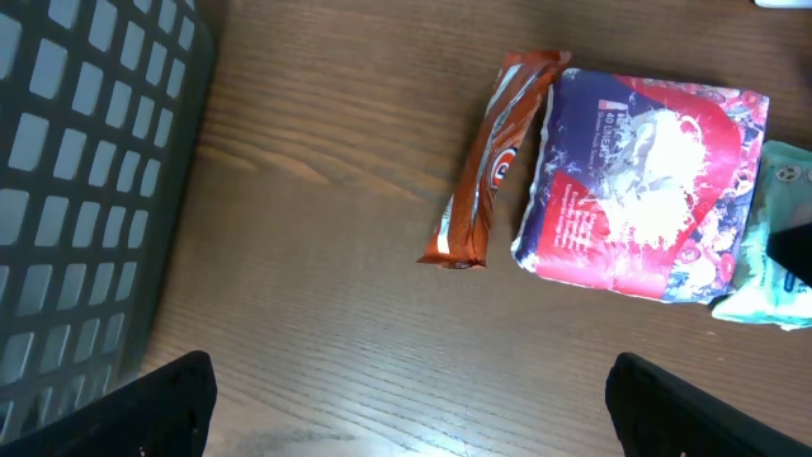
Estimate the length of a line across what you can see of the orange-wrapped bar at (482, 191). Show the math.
Physical span ≈ 17.2 cm
Edge pixels: (449, 268), (543, 51)
Apparent span = √((543 − 449)² + (268 − 51)²) = 236 px
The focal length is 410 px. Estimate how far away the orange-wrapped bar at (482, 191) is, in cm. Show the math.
Depth = focal length × physical span / apparent span = 410 × 17.2 / 236 = 29.9 cm
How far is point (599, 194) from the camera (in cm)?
24.3
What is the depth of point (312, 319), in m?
0.321
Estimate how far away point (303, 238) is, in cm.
32.7
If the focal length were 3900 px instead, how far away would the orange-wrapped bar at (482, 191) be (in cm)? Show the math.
Depth = focal length × physical span / apparent span = 3900 × 17.2 / 236 = 284.2 cm
